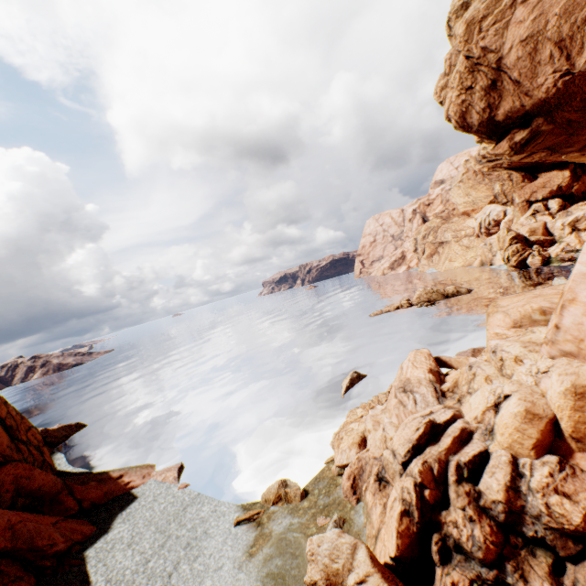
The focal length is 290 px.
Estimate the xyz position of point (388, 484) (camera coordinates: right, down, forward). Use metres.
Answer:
(3.85, 7.72, 11.80)

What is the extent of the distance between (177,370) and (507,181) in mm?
85521

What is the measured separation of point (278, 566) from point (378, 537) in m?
4.32

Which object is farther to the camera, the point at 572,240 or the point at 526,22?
the point at 572,240

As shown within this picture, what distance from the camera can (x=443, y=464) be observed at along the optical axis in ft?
31.9

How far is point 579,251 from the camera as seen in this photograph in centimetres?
4984

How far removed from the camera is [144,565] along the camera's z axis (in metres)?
12.8

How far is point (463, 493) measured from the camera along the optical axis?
906 centimetres

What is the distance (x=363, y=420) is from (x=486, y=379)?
7595mm

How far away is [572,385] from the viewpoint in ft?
26.3

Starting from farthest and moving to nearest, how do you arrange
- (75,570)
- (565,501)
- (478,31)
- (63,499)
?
(478,31), (63,499), (75,570), (565,501)

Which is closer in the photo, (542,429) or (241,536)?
(542,429)

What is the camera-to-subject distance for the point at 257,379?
3722cm

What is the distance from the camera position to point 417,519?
9219 mm

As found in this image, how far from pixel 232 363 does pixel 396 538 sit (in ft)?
141

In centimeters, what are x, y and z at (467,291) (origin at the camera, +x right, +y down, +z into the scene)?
(2936, -23, 4931)

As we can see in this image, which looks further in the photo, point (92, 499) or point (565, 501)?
point (92, 499)

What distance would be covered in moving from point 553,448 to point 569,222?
62841 millimetres

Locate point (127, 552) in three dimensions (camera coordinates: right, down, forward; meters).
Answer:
(-7.69, 12.08, 13.64)

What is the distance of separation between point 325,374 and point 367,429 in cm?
1772

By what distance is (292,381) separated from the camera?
33250mm

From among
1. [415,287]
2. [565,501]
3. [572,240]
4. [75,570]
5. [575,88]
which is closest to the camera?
[565,501]

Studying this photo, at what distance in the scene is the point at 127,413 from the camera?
39125mm
